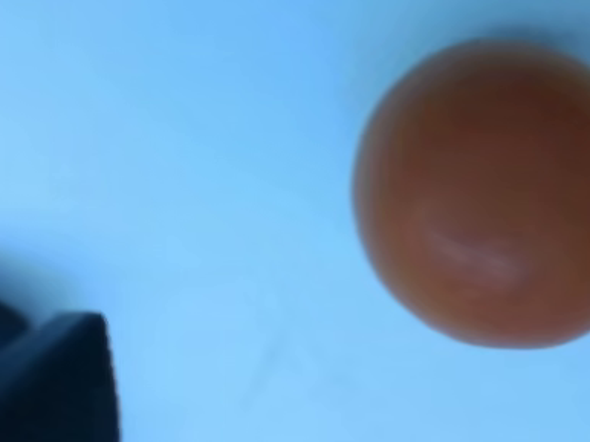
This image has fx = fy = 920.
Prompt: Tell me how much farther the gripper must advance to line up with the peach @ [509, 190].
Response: about 5.7 cm

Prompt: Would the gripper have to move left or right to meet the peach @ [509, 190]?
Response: right

